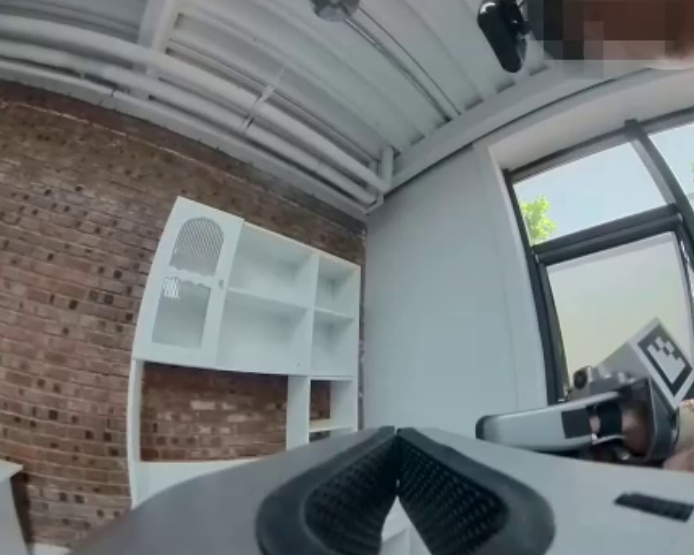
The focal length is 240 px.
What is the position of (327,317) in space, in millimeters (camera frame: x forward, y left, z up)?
(1345, 110, -221)

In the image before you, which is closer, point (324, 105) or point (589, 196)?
point (589, 196)

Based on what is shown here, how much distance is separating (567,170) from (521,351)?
4.264 feet

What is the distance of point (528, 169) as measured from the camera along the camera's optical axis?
4.413 ft

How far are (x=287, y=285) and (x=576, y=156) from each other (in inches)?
79.60

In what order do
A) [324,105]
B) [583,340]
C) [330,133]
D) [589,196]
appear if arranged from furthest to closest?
[330,133], [324,105], [589,196], [583,340]

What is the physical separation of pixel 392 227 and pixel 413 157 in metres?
0.550

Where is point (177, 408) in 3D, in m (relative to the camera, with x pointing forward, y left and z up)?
(0.957, 0.815, -0.566)

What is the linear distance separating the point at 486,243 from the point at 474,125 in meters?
0.825

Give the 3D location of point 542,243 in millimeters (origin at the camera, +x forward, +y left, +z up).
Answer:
(1123, -1097, 233)

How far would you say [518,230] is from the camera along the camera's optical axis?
1.172 metres

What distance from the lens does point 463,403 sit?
99.1 centimetres

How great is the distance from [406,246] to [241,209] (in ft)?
3.540

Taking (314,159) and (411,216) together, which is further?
(411,216)

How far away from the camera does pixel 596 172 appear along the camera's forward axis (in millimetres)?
1006

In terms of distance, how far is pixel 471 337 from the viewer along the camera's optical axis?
1077 mm

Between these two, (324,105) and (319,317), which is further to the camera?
(324,105)

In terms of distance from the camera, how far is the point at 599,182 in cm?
98.1

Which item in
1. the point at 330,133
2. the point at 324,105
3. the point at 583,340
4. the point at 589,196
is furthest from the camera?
the point at 330,133

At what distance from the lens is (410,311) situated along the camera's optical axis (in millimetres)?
1447

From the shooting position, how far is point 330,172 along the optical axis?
1.597 metres

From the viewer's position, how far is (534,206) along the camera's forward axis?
129.8cm

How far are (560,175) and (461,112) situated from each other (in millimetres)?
799
